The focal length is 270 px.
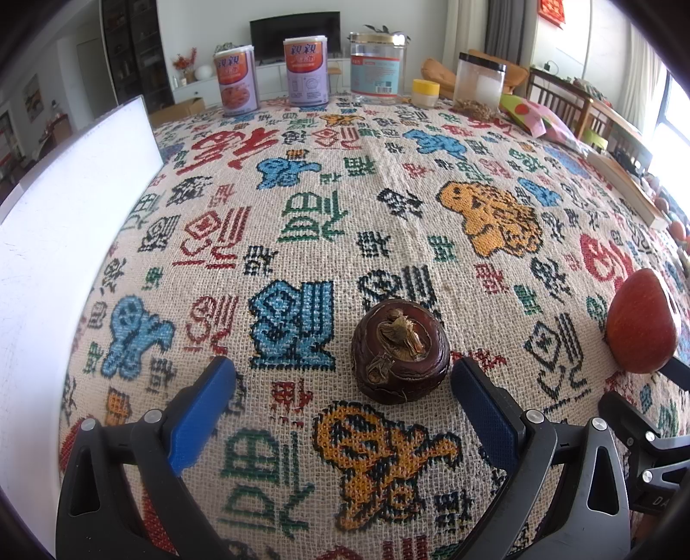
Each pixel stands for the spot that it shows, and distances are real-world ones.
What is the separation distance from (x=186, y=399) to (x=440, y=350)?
94 mm

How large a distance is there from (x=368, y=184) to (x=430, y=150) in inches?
4.10

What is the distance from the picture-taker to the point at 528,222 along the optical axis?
6.75 inches

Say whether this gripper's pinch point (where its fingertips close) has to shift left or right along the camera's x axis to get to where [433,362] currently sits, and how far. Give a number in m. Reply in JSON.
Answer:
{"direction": "right", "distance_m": 0.035}

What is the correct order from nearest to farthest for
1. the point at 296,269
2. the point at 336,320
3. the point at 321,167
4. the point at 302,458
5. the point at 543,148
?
the point at 302,458 < the point at 336,320 < the point at 296,269 < the point at 321,167 < the point at 543,148

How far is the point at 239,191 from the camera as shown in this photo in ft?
0.653

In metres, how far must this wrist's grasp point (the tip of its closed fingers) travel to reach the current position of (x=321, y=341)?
0.015

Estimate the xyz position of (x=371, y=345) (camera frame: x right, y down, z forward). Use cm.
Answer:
(1.1, 2.3, 9.8)

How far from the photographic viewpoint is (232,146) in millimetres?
260

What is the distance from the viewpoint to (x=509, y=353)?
0.369 ft

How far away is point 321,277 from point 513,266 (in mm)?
124

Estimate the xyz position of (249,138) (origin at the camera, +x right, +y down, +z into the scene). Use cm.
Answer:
(-11.1, -17.6, 27.2)

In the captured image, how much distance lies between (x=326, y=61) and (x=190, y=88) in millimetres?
2752

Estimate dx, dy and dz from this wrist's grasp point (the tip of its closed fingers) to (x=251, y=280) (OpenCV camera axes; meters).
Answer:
(-0.050, -0.037, 0.013)

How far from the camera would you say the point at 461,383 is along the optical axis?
95 mm

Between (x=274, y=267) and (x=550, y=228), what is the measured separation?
21.9cm

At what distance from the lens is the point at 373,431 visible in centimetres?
9.6

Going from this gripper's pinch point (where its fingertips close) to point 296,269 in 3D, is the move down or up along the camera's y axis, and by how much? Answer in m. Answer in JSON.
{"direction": "up", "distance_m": 0.044}

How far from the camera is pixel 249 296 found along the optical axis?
13.7cm

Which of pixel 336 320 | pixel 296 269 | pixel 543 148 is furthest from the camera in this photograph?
pixel 543 148

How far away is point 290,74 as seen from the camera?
30.0 centimetres

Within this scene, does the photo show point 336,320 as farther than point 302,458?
Yes

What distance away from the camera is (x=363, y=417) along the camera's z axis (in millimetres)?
100

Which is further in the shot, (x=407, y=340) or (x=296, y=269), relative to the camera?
(x=296, y=269)

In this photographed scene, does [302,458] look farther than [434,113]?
No

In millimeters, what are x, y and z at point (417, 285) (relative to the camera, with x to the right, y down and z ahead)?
(41, 0, 139)
